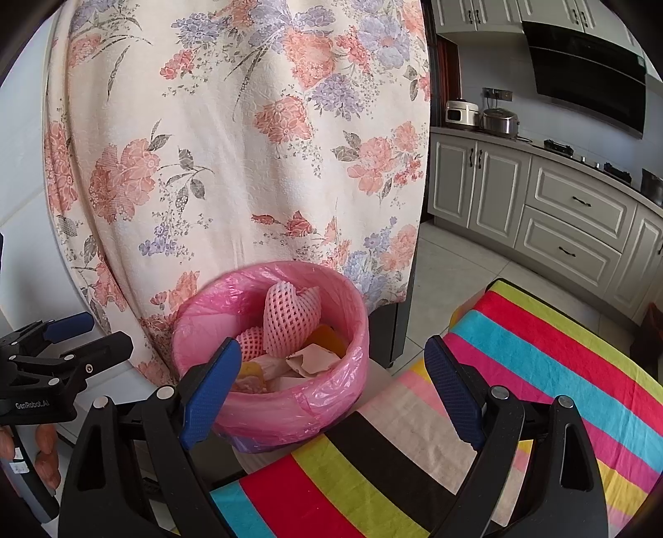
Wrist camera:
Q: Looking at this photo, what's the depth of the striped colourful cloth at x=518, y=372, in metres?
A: 0.251
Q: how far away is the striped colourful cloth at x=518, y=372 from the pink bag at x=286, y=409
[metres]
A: 0.289
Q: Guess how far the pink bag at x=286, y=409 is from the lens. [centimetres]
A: 19.4
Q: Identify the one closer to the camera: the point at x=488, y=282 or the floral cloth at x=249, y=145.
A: floral cloth at x=249, y=145
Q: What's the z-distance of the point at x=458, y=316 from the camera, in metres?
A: 0.596
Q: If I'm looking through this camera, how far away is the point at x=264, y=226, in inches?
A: 14.7
